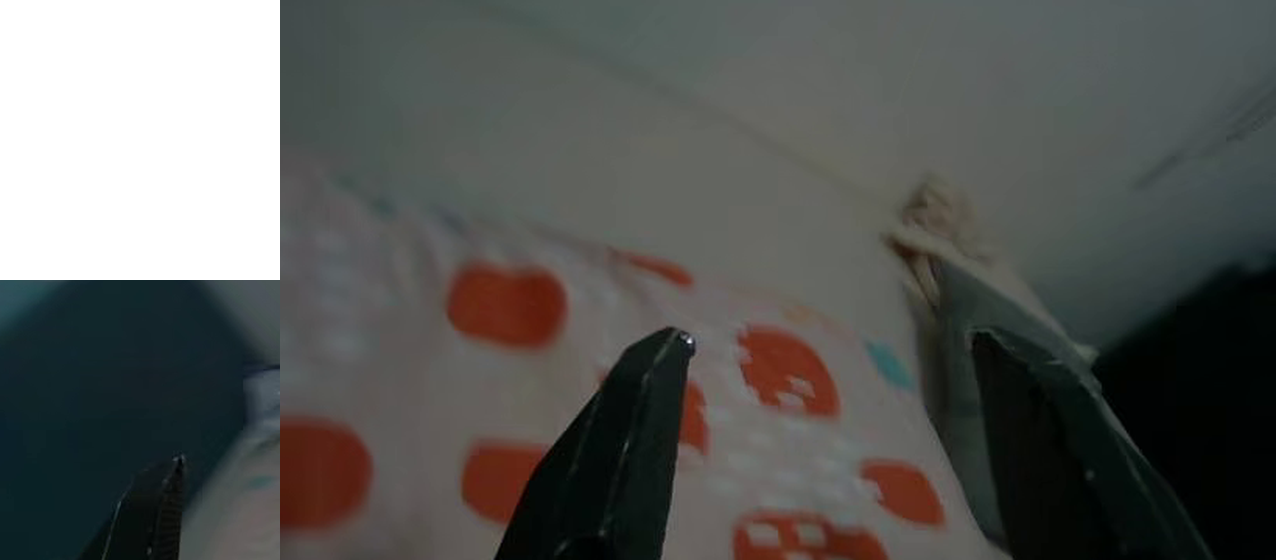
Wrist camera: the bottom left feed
<question>Looking at this photo, what's the depth of the spot at pixel column 141, row 477 (centimeters)? Return JSON.</question>
<answer>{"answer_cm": 10.0}</answer>
<question>How far does the spot at pixel column 26, row 366 lie from the point of view of this shot (centimeters)? Return JSON.</question>
<answer>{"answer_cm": 97.9}</answer>
<question>Do you think the spot at pixel column 168, row 475 or the spot at pixel column 266, row 486 is closer to the camera? Return JSON.</question>
<answer>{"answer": "spot at pixel column 168, row 475"}</answer>
<question>What's the length of the vector from the spot at pixel column 141, row 477 to the spot at pixel column 168, row 475 (centimeters)? Return JSON.</question>
<answer>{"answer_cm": 0.5}</answer>
<question>Can you measure the spot at pixel column 26, row 366 to the spot at pixel column 266, row 486 (centimeters)? Return JSON.</question>
<answer>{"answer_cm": 50.7}</answer>
